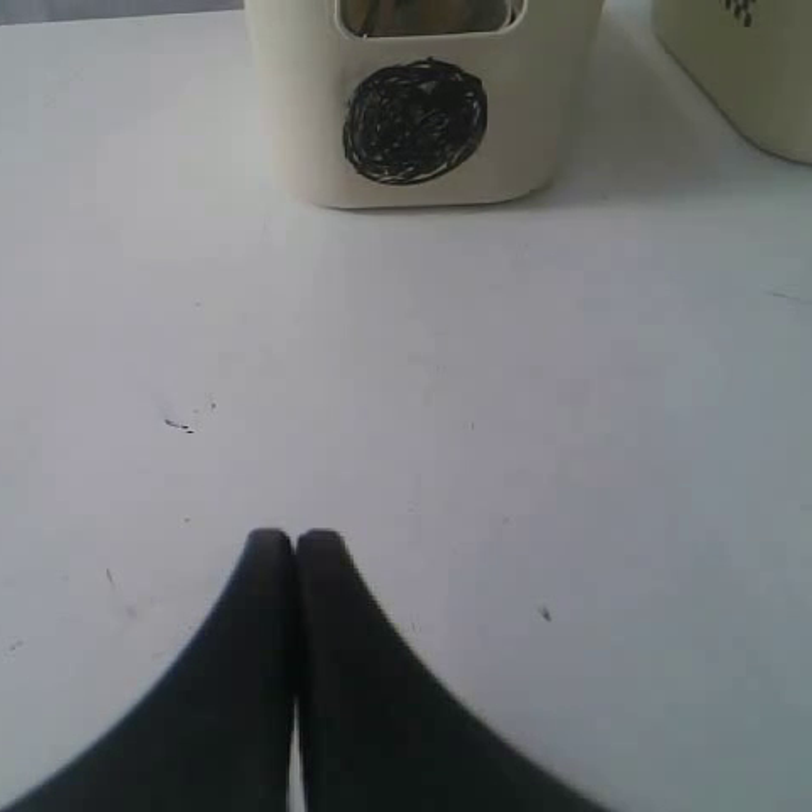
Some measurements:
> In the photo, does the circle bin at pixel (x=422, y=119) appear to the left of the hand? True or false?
false
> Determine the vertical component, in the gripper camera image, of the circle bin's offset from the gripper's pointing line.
0.046 m up
